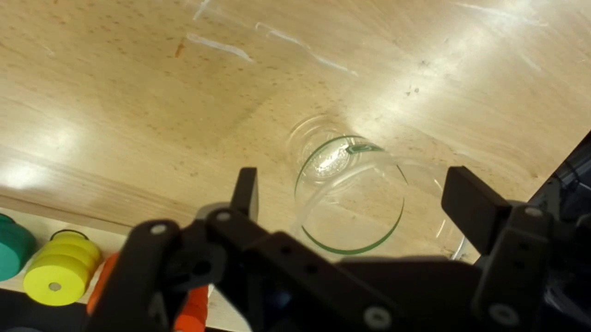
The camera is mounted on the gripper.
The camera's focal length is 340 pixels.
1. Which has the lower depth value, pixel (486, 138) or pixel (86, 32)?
pixel (86, 32)
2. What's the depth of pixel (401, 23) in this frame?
27.2 centimeters
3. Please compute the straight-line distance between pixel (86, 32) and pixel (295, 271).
24.5 centimeters
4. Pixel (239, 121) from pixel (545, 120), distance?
29.4 centimeters
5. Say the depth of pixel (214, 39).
25.5 centimeters
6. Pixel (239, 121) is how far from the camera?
28.0 centimeters
